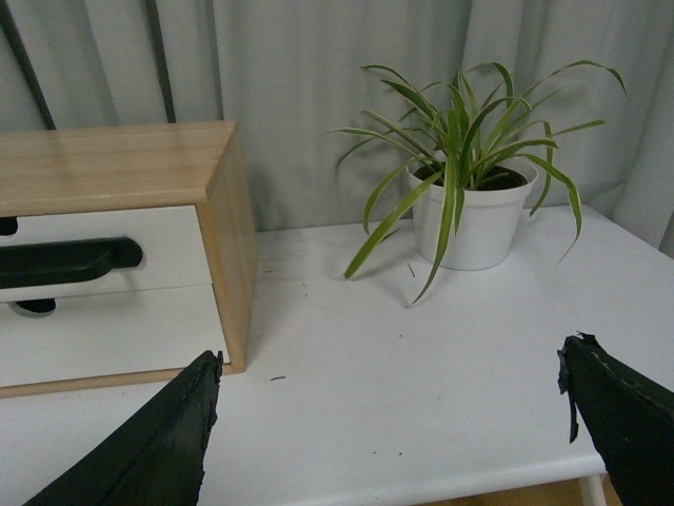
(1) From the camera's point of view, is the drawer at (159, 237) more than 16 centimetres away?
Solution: yep
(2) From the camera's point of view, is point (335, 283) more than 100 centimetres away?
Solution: nope
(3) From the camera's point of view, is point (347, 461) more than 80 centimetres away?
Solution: nope
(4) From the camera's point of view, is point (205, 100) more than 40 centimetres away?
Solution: yep
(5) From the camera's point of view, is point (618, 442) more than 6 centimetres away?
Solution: yep
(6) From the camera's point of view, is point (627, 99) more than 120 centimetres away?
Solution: nope
